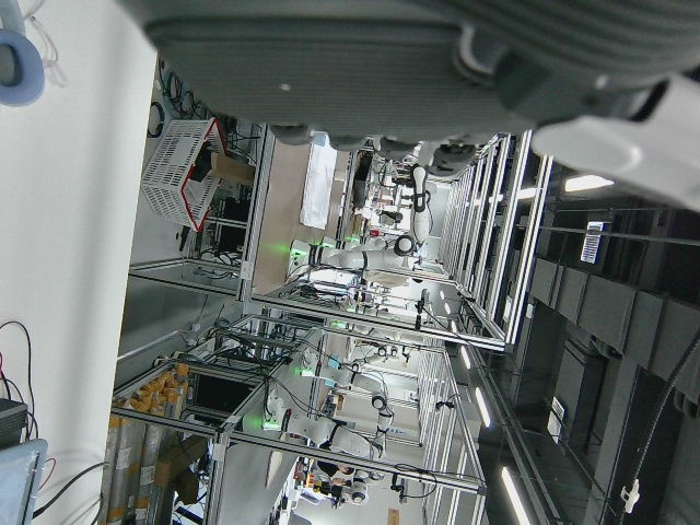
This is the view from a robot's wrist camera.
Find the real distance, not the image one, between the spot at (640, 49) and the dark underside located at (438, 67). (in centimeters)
3.3
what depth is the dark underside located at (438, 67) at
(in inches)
3.6
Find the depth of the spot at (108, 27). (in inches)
36.7
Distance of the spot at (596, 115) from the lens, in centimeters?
9.2
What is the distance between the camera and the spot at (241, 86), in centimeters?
10.6
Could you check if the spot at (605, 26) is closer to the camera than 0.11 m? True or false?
true
